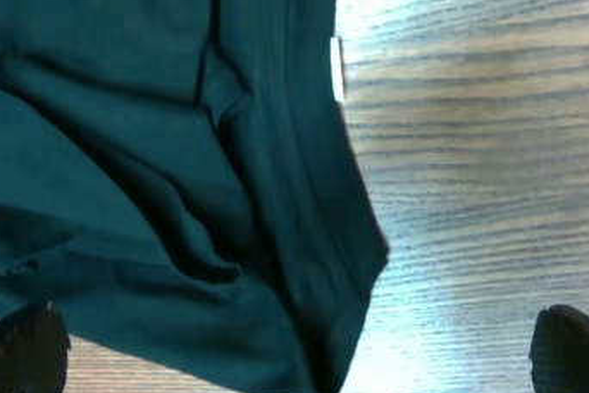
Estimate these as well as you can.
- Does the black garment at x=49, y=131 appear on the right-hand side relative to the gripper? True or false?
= false
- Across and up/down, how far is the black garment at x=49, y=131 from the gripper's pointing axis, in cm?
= 11.4 left / 3.5 down
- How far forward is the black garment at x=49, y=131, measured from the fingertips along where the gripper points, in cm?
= 15.8
